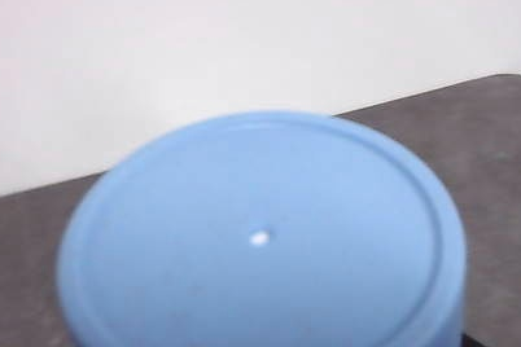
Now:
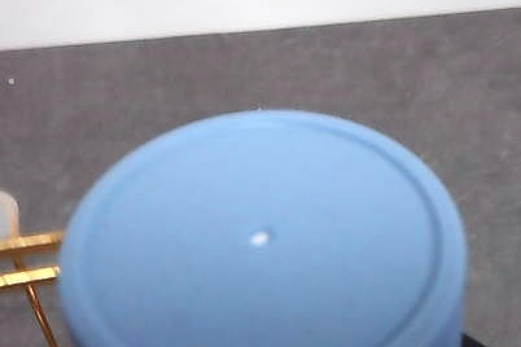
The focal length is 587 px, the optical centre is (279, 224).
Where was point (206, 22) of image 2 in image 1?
hidden
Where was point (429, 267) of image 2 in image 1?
moved
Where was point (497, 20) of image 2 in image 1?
[389, 111]
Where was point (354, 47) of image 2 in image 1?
hidden
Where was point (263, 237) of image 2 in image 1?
moved
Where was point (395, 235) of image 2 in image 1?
moved
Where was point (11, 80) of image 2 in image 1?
out of view
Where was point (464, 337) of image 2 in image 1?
on the gripper
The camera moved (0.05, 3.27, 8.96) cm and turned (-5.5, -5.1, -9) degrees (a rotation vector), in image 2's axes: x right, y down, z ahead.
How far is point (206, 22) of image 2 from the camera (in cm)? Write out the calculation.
Same point in image 1: hidden, so can't triangulate
Depth by eye: about 57.5 cm
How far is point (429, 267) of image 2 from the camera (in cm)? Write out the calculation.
Same point in image 1: it moved, so can't triangulate
Depth by eye: about 7.9 cm
